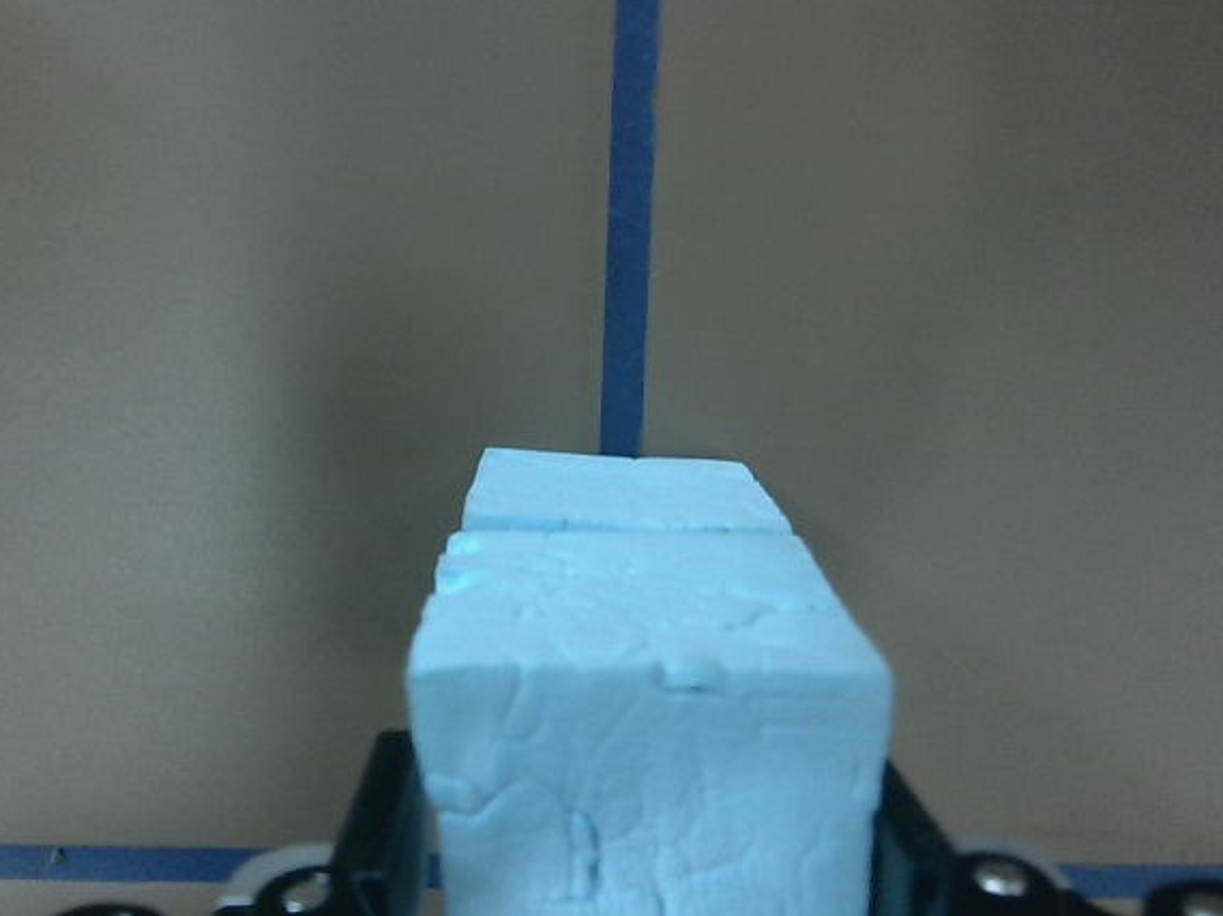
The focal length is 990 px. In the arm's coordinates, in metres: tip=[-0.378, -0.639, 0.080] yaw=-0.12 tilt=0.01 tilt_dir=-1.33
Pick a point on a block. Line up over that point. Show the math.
Block: at (524, 490)
Where the gripper would land: (619, 776)
Error right in the image ≈ -0.015 m
Error up in the image ≈ 0.039 m
Image right, in the arm's axes = (cos(yaw), sin(yaw)) = (cos(-0.12), sin(-0.12)) = (0.993, -0.120)
Image up, in the arm's axes = (-sin(yaw), cos(yaw)) = (0.120, 0.993)
Move = error right · image right + error up · image up = -0.015 · (0.993, -0.120) + 0.039 · (0.120, 0.993) = (-0.010, 0.041) m
Goal = tip + move = (-0.378, -0.639) + (-0.010, 0.041) = (-0.388, -0.598) m
Distance to move = √((-0.010)² + 0.041²) = 0.042 m
Lined up before the move (within 0.02 m)? 0.042 ≥ 0.02, so no
